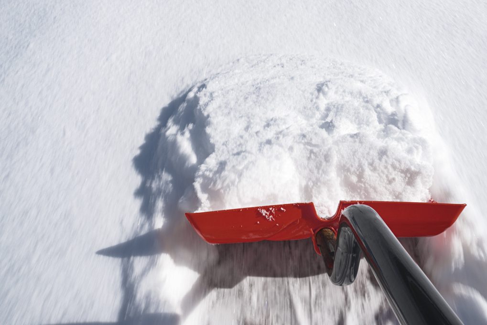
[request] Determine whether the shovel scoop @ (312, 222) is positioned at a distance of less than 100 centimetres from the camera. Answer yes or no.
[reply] yes
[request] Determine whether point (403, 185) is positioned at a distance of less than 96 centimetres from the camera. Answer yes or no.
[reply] yes
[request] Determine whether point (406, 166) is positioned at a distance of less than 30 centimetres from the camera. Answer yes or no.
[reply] no
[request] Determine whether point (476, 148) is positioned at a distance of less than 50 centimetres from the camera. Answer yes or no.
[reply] no
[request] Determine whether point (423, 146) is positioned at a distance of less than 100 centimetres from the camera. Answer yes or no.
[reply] yes
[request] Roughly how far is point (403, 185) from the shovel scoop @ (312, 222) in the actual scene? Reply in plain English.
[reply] In the real scene, point (403, 185) and the shovel scoop @ (312, 222) are separated by 20.2 centimetres, point to point.
